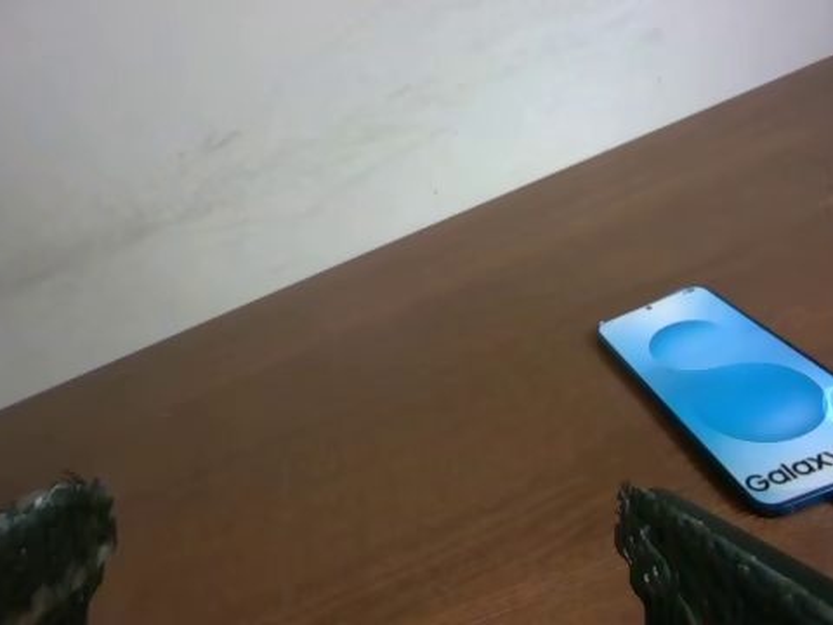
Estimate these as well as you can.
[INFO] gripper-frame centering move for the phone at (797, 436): 193 mm right, then 90 mm down.
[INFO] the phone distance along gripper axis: 133 mm.
